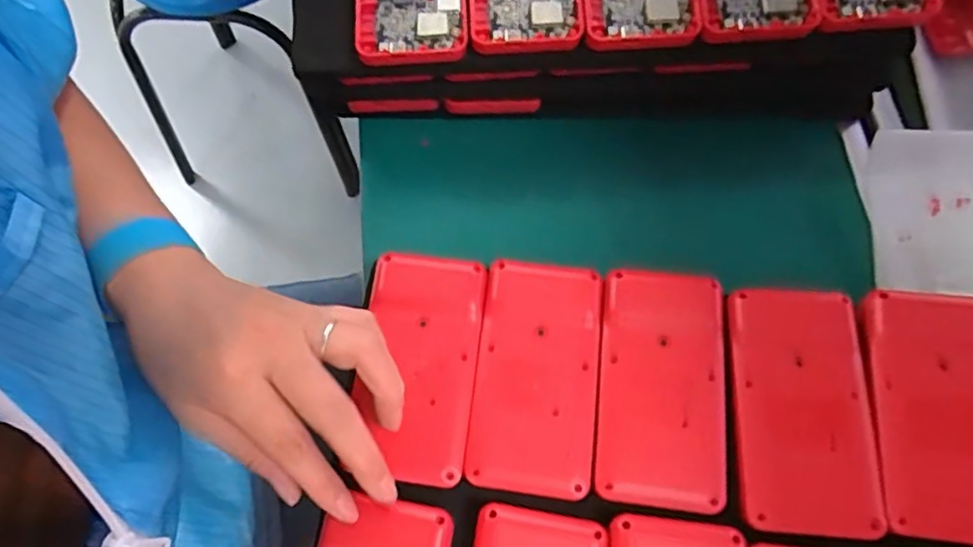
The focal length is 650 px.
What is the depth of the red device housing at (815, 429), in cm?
31.9
